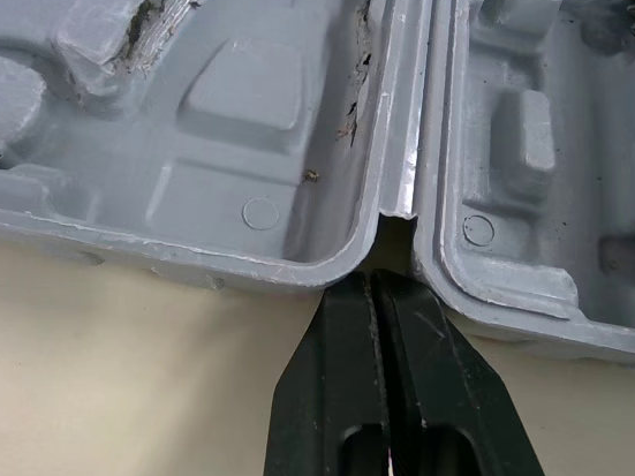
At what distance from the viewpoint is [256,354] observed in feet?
0.31

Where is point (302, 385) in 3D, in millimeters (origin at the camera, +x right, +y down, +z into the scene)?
(-2, 21, 62)

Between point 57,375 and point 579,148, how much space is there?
0.13m

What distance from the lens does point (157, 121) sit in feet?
0.35

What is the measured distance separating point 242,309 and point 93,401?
34mm

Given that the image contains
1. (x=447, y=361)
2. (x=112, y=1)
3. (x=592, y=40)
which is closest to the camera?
(x=447, y=361)

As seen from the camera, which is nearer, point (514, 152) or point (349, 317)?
point (349, 317)

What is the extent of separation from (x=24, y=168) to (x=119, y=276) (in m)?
0.03

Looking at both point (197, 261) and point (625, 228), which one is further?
point (625, 228)

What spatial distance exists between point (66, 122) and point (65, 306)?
0.134ft

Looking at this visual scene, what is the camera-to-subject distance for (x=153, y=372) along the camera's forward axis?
91 millimetres

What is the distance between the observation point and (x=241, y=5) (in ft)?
0.40

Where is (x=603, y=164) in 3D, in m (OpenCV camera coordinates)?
(0.073, -0.019, 0.112)

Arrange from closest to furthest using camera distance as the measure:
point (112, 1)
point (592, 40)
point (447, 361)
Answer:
point (447, 361) < point (112, 1) < point (592, 40)

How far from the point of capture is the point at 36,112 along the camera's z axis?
0.09m

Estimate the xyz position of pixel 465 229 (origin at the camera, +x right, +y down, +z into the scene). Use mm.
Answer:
(34, -2, 103)

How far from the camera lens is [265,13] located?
0.401ft

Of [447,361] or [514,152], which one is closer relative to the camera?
[447,361]

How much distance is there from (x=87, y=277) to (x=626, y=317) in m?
0.12

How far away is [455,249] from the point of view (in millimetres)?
80

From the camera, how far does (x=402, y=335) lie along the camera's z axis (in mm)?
68

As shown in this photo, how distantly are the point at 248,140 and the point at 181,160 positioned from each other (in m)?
0.02

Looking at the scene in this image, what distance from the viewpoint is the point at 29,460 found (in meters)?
0.08
